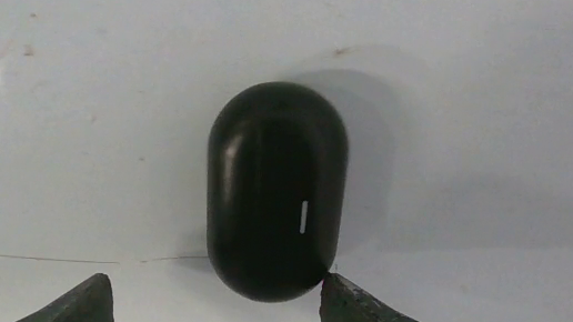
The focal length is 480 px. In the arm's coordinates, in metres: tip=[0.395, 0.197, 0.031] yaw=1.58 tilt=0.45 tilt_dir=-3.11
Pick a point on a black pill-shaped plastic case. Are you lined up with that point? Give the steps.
Black pill-shaped plastic case: at (277, 153)
Where the gripper would land: (215, 282)
Error right in the image ≈ 0.015 m
Error up in the image ≈ 0.043 m
Image right, in the arm's axes = (cos(yaw), sin(yaw)) = (cos(1.58), sin(1.58)) = (-0.009, 1.000)
Image up, in the arm's axes = (-sin(yaw), cos(yaw)) = (-1.000, -0.009)
Move = error right * image right + error up * image up = 0.015 * (-0.009, 1.000) + 0.043 * (-1.000, -0.009) = (-0.043, 0.015) m
Target = tip + move = (0.395, 0.197) + (-0.043, 0.015) = (0.352, 0.212) m
Distance to move = sqrt((-0.043)^2 + 0.015^2) = 0.046 m
Lined up (within 0.02 m)? 0.046 >= 0.02, so no
